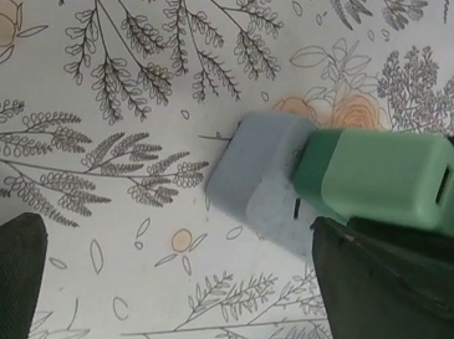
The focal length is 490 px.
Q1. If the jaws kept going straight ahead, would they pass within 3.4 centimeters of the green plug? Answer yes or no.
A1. no

